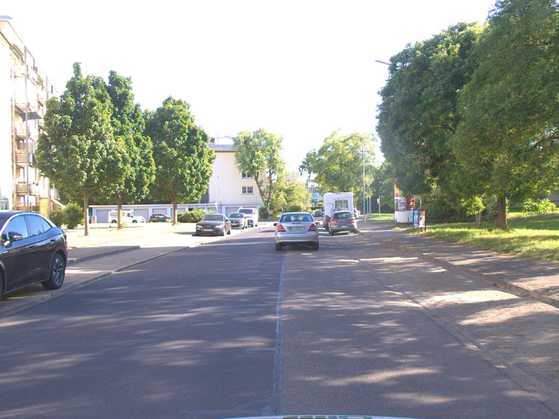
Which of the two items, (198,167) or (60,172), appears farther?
(198,167)

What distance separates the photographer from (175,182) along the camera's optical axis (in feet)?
177

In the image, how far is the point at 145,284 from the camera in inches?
504

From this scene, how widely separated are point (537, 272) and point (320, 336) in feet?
21.9

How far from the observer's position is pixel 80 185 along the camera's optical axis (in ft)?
99.7

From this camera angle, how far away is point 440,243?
70.5 feet

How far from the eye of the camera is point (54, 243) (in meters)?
12.0

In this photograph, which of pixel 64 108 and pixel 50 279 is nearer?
pixel 50 279

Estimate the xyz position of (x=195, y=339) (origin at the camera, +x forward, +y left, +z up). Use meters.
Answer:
(6.84, 1.01, -1.49)

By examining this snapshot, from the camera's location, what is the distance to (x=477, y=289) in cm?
1086

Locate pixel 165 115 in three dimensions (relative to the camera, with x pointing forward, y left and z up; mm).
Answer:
(51428, 10322, 8090)

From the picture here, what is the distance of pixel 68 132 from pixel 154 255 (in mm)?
12312

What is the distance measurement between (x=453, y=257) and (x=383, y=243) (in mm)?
9388

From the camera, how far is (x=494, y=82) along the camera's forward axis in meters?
17.0

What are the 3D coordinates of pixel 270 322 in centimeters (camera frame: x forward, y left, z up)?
(793, 12, -151)

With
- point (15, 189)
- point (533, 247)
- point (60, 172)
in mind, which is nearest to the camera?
point (533, 247)

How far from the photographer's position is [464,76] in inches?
821

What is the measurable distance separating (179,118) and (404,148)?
3181cm

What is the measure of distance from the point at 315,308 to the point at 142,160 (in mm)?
37349

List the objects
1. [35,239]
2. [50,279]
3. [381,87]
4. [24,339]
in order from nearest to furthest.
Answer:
[24,339] < [35,239] < [50,279] < [381,87]

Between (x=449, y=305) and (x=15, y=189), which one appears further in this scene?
(x=15, y=189)

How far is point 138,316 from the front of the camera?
8657 millimetres

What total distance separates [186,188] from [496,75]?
1501 inches
